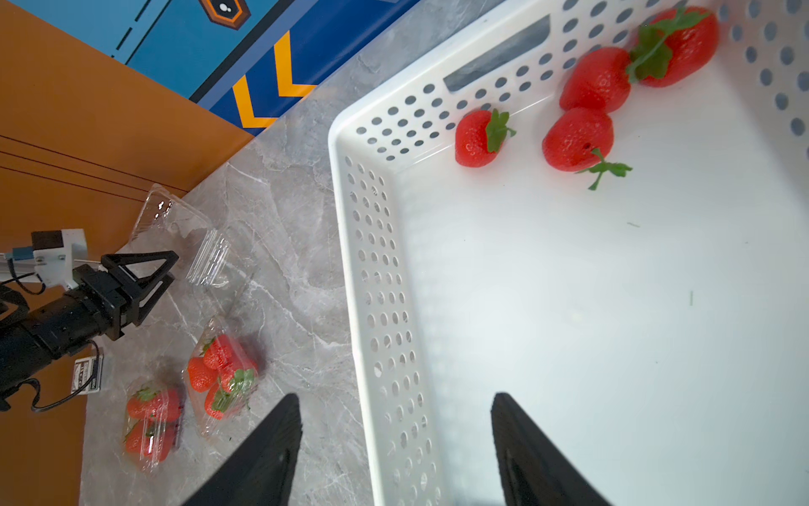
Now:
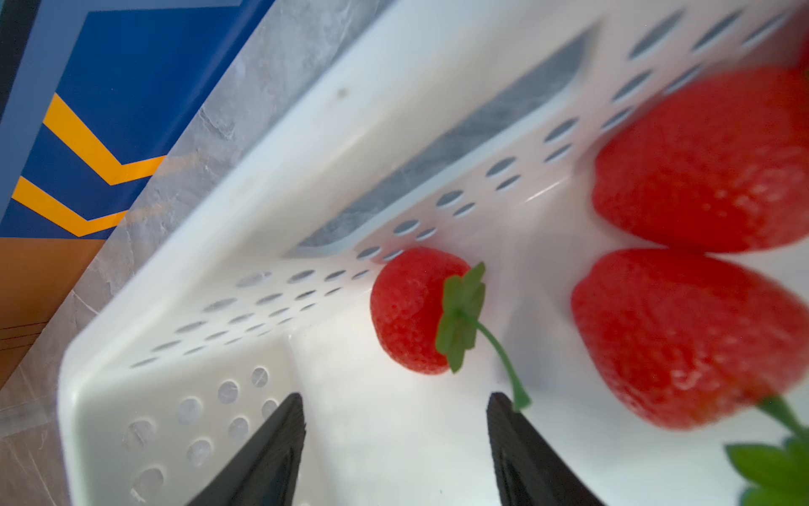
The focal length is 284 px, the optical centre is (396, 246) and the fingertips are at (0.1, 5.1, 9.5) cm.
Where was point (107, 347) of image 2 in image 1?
[363, 109]
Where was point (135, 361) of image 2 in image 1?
[361, 125]
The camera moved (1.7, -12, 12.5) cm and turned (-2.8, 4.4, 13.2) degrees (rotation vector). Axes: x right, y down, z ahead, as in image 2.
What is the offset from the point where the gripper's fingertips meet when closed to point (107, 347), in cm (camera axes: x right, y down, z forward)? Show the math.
Same point in image 1: (363, 109)
Lens distortion: small, but non-square pixels can throw off triangulation
Depth by eye: about 7.8 cm
Right of the camera: about -8.0 cm
Down from the camera: about 2.6 cm
From the fingertips = (right, down, depth) - fingertips = (-8.0, 2.6, 7.8) - (0.1, 5.1, 9.5) = (-8.1, -2.5, -1.7) cm
If I closed now, would that point be between the fingertips? no
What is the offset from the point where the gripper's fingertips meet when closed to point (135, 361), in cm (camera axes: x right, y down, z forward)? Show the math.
Same point in image 1: (361, 125)
Lens distortion: small, but non-square pixels can throw off triangulation
Depth by eye: about 8.9 cm
Right of the camera: about -8.2 cm
Down from the camera: about 3.4 cm
From the fingertips = (right, down, depth) - fingertips = (-8.2, 3.4, 8.9) - (0.1, 5.1, 9.5) = (-8.3, -1.7, -0.6) cm
If I closed now, would that point be between the fingertips? no
